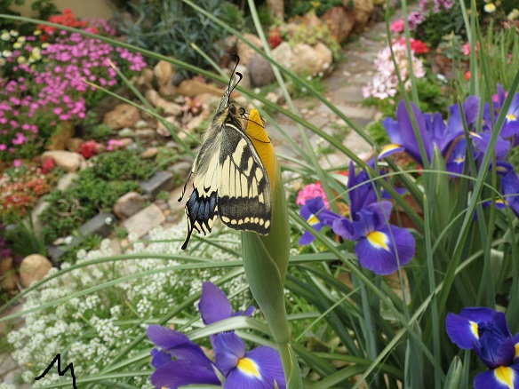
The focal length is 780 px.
- closer: the purple iris flower at (x=373, y=228) or the rock at (x=198, y=89): the purple iris flower
- estimated 3D distance, the rock at (x=198, y=89) to the purple iris flower at (x=373, y=228): 1396 millimetres
